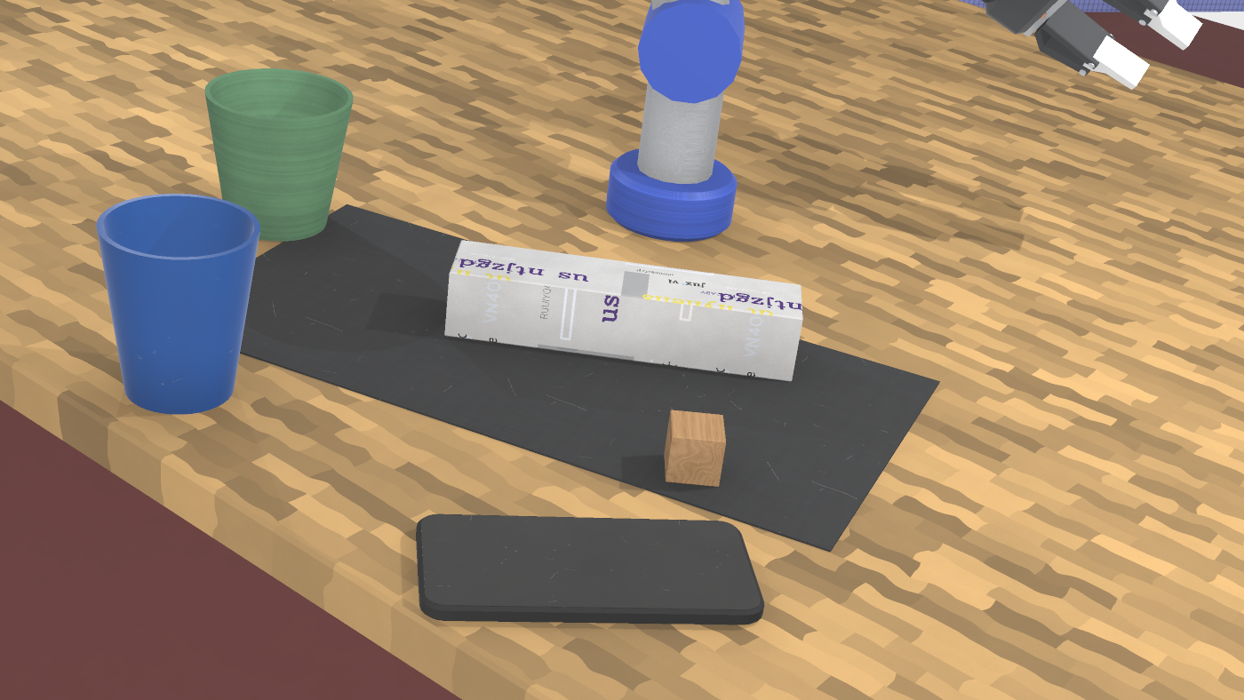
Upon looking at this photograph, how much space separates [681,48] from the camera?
43.40 inches

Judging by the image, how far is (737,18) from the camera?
1123 mm

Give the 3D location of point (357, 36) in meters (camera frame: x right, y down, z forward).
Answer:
(-0.216, -0.256, 1.449)

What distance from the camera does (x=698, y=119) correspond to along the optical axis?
1137mm

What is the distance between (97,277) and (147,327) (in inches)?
6.71

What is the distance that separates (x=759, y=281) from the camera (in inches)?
40.17

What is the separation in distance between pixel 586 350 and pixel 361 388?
135mm

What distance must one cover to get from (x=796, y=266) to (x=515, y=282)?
9.28 inches

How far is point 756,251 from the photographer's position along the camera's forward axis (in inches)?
45.66

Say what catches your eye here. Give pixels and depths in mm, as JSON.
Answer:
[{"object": "box", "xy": [624, 310], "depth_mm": 988}]

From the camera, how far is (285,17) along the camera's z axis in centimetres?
147.2

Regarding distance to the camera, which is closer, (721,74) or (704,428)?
(704,428)

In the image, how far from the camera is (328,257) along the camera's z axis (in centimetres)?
107.7

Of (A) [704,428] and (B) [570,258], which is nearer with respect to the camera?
(A) [704,428]

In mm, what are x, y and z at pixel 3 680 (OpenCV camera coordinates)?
(-716, 382, 2055)

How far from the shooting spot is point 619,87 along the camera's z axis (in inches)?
55.64

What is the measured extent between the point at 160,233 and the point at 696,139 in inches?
14.73

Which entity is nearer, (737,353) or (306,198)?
(737,353)
